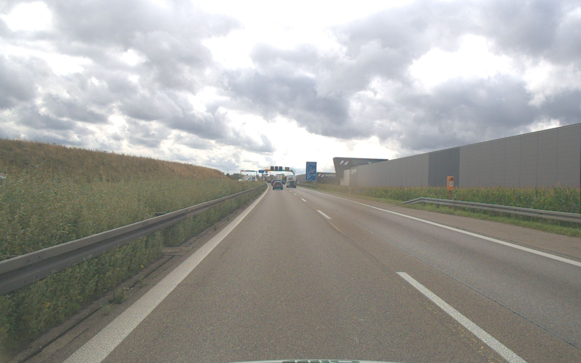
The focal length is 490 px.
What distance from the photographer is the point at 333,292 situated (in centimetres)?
682

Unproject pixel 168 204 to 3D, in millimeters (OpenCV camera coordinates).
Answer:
(-3168, 611, 12168)

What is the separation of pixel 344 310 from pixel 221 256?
4.56 meters

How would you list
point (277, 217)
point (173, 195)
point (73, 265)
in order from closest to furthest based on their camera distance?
1. point (73, 265)
2. point (173, 195)
3. point (277, 217)

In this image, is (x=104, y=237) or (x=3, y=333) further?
(x=104, y=237)

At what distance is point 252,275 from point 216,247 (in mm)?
3508

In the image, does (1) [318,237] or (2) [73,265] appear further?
(1) [318,237]

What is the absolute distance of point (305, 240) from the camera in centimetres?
1265

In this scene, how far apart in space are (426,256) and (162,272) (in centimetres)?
522

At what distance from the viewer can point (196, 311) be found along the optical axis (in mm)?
5706

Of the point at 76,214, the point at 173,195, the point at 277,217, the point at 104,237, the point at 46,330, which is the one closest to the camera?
the point at 46,330

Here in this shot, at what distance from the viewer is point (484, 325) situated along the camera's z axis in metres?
5.28

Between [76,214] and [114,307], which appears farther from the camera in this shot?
[76,214]

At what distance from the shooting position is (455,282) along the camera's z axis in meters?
7.60

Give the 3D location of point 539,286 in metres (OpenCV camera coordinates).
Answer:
(3.68, 1.55, 7.37)

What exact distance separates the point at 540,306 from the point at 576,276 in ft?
8.76

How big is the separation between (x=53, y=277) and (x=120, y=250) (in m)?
2.00

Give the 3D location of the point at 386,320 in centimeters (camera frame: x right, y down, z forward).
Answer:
(101, 150, 541)

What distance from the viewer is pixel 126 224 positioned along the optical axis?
7.97 meters

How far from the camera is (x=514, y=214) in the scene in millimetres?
22472

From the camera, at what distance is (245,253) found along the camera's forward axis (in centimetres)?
1026

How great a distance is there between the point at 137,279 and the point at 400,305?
405 centimetres

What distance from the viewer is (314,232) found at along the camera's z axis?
14876 millimetres
